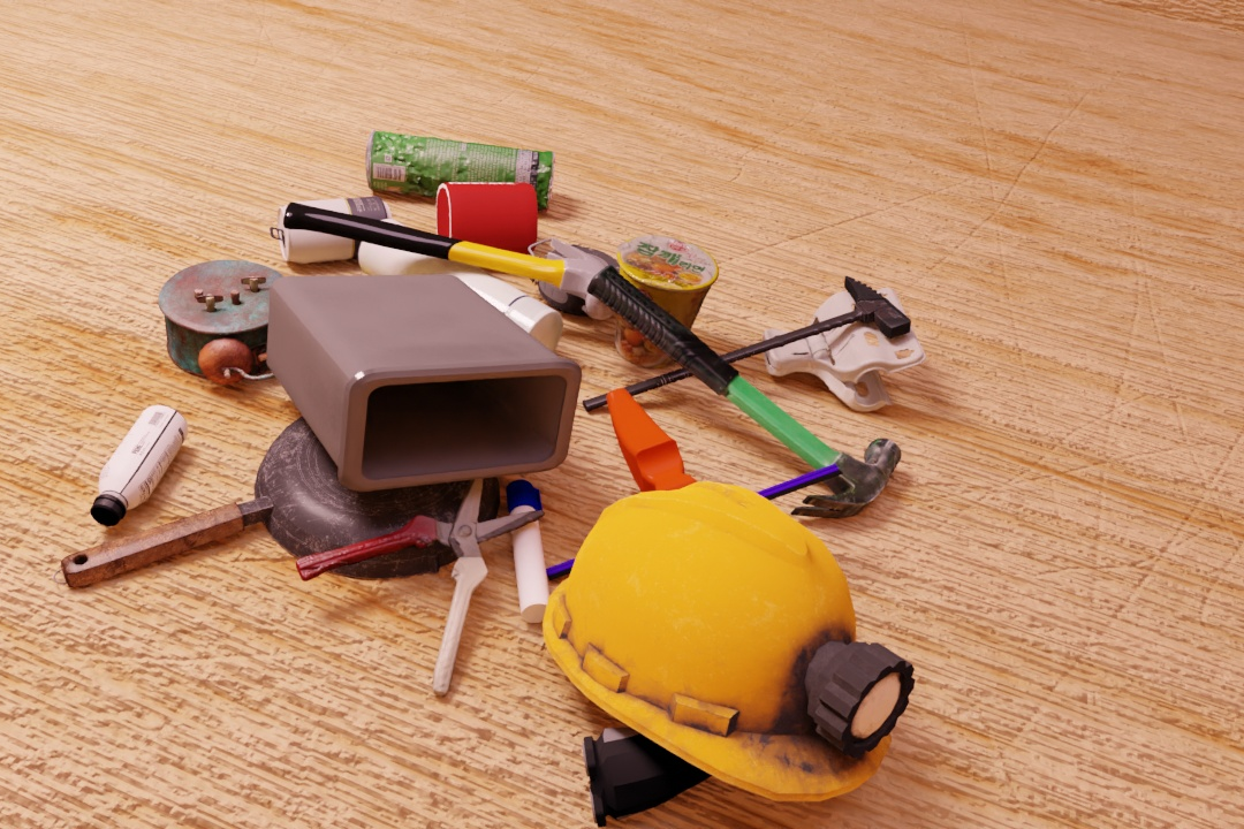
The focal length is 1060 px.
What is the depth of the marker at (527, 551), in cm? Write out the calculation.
Opposite edges: (521, 478), (537, 623)
Real size across the view ≈ 11.5 cm
Apparent size = √((537 - 521)² + (623 - 478)²) = 146 px
Depth = focal length · real size / apparent size = 1060 · 11.5 / 146 = 83.5 cm
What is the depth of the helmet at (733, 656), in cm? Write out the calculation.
Opposite edges: (579, 548), (888, 740)
Real size across the view ≈ 24.2 cm
Apparent size = √((888 - 579)² + (740 - 548)²) = 364 px
Depth = focal length · real size / apparent size = 1060 · 24.2 / 364 = 70.5 cm
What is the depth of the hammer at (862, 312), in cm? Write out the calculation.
Opposite edges: (583, 401), (910, 320)
Real size across the view ≈ 32.7 cm
Apparent size = √((910 - 583)² + (401 - 320)²) = 337 px
Depth = focal length · real size / apparent size = 1060 · 32.7 / 337 = 102.9 cm
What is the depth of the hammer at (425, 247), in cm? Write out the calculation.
Opposite edges: (281, 214), (611, 310)
Real size across the view ≈ 33.5 cm
Apparent size = √((611 - 281)² + (310 - 214)²) = 344 px
Depth = focal length · real size / apparent size = 1060 · 33.5 / 344 = 103.2 cm
